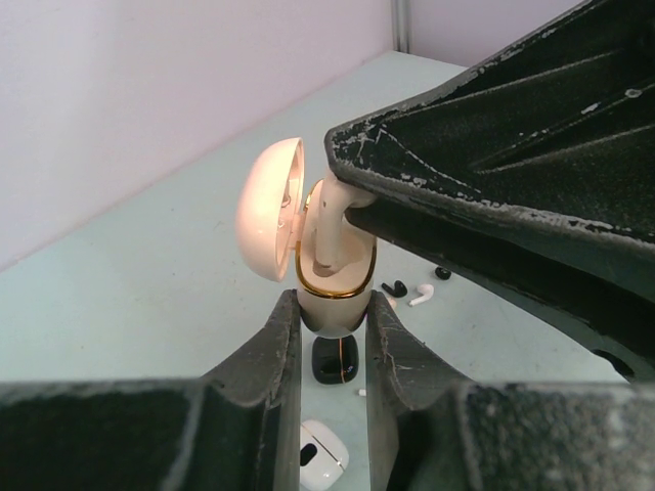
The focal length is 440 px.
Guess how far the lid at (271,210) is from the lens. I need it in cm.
11.4cm
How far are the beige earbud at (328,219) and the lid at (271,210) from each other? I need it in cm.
1.5cm
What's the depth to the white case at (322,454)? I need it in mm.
349mm
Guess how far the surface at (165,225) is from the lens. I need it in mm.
634mm
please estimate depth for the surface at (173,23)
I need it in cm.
64.0cm
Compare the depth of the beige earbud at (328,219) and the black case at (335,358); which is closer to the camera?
the beige earbud
